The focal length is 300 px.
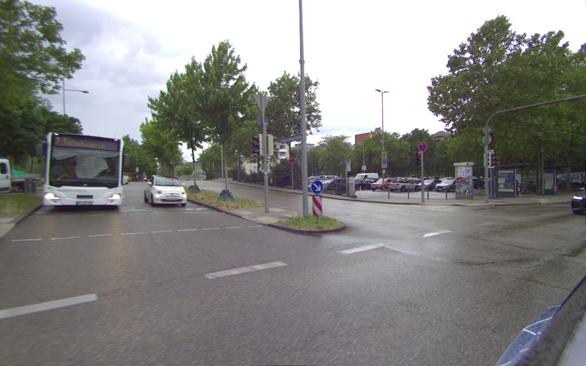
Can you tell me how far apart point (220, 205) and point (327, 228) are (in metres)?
7.13

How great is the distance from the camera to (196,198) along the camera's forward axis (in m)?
17.9

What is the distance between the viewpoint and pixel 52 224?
28.7 feet

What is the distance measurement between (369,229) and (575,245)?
4.60 m

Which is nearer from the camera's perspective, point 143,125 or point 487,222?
point 487,222

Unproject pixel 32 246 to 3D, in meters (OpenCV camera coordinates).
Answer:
(-5.27, 1.32, 6.23)

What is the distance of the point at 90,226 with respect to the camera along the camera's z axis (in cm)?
854

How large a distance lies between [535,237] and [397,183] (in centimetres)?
2909

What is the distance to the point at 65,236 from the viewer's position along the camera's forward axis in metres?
7.31

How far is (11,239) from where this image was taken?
22.1 feet

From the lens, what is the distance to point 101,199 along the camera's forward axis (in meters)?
11.8

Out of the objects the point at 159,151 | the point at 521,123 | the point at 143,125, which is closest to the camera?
the point at 521,123

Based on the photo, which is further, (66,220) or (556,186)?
(556,186)

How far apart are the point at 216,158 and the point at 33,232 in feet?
171

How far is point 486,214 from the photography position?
1266 cm

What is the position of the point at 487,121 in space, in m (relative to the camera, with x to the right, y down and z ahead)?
(15.00, -4.22, 22.86)

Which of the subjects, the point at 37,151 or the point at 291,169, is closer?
the point at 37,151

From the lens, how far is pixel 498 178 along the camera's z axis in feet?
85.8

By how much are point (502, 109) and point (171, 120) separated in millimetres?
21497

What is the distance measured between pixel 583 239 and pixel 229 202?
41.2 feet

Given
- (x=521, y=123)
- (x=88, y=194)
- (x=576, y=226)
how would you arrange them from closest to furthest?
(x=576, y=226)
(x=88, y=194)
(x=521, y=123)

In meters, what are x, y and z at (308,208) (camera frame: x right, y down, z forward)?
(0.62, 0.88, 9.54)

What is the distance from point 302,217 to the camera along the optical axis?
31.9ft
